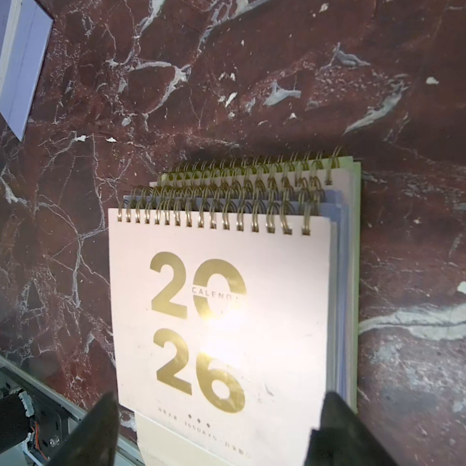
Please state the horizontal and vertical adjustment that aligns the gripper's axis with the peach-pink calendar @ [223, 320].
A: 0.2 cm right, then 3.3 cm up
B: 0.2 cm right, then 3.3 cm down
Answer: B: 0.2 cm right, then 3.3 cm down
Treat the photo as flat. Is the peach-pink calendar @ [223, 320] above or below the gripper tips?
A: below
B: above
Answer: B: above
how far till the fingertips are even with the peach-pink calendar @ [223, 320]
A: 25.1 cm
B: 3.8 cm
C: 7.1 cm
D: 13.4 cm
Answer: C: 7.1 cm
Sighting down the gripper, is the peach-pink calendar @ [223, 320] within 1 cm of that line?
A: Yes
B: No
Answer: B: No
